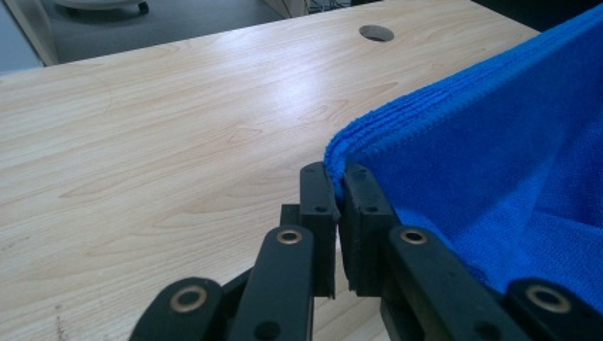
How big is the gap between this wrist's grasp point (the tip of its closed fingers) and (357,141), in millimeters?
31

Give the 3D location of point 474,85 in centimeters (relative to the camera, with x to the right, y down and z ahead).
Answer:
(9.4, -4.6, 16.8)

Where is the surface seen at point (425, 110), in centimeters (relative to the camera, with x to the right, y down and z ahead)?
(6.2, -3.1, 15.5)

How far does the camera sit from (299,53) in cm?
37.1

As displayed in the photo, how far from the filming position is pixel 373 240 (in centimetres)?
7.8

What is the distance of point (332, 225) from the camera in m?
0.080

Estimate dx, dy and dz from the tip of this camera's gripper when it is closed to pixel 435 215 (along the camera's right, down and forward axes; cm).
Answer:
(7.4, 2.0, 7.9)

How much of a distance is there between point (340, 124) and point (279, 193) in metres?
0.100

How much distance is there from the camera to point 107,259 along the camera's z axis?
0.626 feet

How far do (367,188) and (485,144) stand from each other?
0.136 metres

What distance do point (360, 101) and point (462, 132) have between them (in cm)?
15.6

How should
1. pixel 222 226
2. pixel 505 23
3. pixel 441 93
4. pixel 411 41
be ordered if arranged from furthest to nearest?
pixel 505 23 > pixel 411 41 > pixel 222 226 > pixel 441 93

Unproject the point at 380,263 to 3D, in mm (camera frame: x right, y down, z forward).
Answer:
(20, 24, 79)

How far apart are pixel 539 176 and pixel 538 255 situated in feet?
0.190

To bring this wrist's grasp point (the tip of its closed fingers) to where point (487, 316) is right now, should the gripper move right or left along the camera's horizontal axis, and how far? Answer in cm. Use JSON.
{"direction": "right", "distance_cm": 2.0}

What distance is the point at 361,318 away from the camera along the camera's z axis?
18.1cm

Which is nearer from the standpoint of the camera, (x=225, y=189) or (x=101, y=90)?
(x=225, y=189)

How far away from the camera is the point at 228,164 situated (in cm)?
24.9

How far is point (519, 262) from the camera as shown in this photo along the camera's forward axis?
21.4cm

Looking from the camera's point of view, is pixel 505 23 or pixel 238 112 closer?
pixel 238 112

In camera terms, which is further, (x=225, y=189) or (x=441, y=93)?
(x=225, y=189)

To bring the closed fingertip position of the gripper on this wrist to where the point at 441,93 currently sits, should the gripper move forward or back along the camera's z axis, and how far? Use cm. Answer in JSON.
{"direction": "forward", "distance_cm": 4.9}

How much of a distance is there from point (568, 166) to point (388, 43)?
25.6cm

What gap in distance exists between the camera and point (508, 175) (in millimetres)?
216

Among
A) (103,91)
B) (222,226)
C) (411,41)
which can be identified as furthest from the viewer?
(411,41)

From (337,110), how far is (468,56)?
22.7 centimetres

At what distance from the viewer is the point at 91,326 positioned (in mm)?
166
